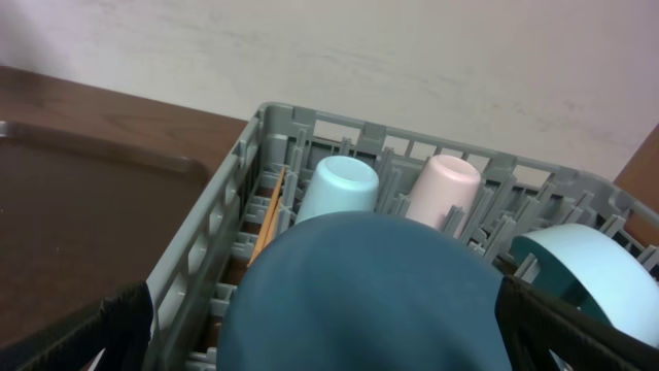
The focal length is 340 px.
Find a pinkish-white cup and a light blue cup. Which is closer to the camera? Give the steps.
Pinkish-white cup: at (445, 189), depth ≈ 34.0 cm
Light blue cup: at (342, 191), depth ≈ 27.2 cm
Comparison: 27.2 < 34.0
Closer: light blue cup
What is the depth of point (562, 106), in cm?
57.0
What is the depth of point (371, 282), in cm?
18.0
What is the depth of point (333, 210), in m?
0.280
